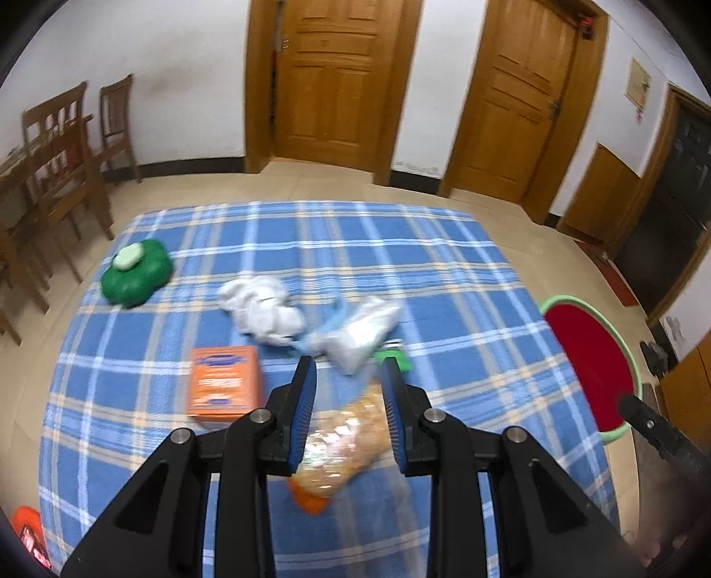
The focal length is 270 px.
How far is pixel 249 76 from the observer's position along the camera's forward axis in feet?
3.838

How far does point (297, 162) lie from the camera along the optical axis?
1.858m

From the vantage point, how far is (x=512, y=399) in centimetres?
20.0

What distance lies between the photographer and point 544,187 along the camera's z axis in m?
1.651

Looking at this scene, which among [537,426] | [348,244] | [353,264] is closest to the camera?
[537,426]

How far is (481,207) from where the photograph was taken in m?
1.753

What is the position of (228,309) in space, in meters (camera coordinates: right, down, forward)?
(-0.106, 0.013, 0.217)

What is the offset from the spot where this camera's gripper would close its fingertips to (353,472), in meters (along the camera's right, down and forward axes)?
(0.001, 0.074, 0.011)

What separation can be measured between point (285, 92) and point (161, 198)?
3.683ft

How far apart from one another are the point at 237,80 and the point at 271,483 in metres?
1.884

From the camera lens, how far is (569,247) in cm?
164.7

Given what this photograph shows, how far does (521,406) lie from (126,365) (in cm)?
35.4

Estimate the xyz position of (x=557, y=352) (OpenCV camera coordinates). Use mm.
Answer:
(232, 65, 240)

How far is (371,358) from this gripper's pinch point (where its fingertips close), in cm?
9.2

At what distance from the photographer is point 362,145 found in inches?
67.66

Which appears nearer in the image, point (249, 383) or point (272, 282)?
point (249, 383)

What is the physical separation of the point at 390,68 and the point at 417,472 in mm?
1910

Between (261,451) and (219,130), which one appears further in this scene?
(219,130)

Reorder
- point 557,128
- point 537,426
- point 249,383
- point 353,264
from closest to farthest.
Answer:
point 249,383, point 537,426, point 353,264, point 557,128

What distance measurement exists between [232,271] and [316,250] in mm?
96

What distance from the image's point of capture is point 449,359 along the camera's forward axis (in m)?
0.226

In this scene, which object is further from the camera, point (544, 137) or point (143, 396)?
point (544, 137)

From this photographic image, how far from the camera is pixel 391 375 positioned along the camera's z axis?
0.102m

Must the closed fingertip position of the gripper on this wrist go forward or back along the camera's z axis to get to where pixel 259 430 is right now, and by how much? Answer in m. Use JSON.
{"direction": "back", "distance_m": 0.062}

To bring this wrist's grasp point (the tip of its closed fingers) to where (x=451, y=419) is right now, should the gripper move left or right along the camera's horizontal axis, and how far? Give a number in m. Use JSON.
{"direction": "right", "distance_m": 0.030}

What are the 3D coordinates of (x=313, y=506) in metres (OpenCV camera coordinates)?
(-0.024, 0.128, 0.127)

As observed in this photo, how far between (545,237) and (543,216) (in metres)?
0.228
